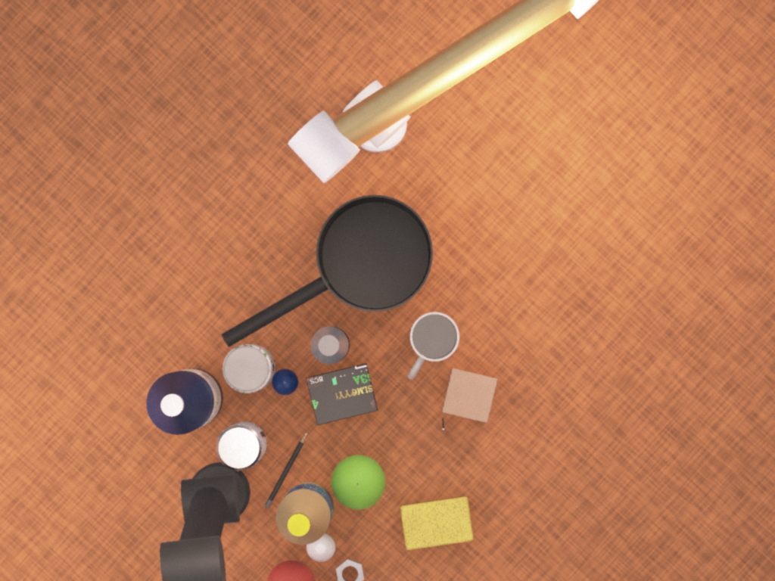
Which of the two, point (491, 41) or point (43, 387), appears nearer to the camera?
point (491, 41)

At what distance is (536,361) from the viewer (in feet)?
10.94

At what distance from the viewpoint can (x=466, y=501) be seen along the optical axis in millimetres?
3305

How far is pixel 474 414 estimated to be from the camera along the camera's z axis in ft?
10.80

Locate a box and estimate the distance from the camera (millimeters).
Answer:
(341,394), 3308 millimeters

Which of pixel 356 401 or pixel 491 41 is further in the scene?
pixel 356 401

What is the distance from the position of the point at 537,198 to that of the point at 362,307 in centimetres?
31.2

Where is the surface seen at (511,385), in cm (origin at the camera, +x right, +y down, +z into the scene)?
(18.5, 14.2, 333.3)

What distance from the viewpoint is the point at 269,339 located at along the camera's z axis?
10.948 feet

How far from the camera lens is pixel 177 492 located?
10.940ft

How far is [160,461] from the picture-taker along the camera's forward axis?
10.943ft

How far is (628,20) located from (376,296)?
22.06 inches

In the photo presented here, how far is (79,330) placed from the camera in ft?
10.96

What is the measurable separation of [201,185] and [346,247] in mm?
235

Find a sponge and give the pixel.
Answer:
(437, 523)

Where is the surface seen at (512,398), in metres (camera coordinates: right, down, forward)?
(0.187, 0.161, 3.332)

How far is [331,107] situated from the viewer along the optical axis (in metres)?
3.34

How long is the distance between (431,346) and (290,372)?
0.21 metres
